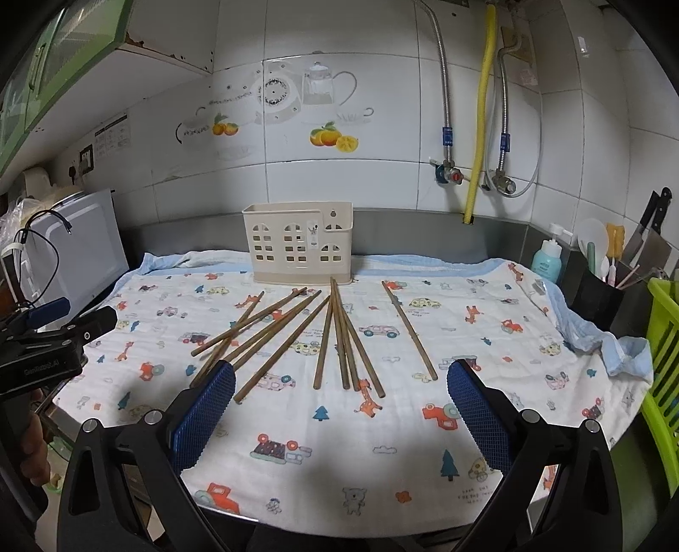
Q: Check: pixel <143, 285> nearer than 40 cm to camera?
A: No
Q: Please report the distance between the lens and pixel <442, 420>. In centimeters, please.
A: 23.3 cm
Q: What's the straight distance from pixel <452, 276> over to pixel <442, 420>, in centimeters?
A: 34.3 cm
